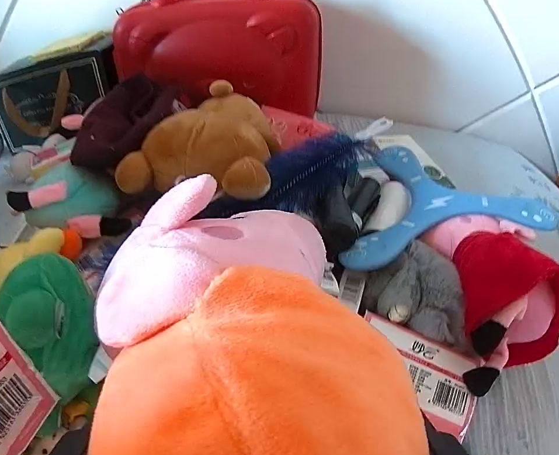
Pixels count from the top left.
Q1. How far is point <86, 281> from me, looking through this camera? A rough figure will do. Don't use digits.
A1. Two hundred forty-five millimetres.

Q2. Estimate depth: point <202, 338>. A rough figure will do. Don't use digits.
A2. Eighty-five millimetres.

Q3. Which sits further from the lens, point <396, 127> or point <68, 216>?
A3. Point <396, 127>.

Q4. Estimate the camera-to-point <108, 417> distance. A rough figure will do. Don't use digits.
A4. Seventy-three millimetres.

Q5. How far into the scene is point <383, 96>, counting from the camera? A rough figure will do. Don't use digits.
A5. Six hundred forty-eight millimetres.

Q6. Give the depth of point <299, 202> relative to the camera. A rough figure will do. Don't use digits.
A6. Three hundred forty-one millimetres.

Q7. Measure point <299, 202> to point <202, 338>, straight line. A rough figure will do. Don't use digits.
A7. Two hundred sixty-four millimetres.

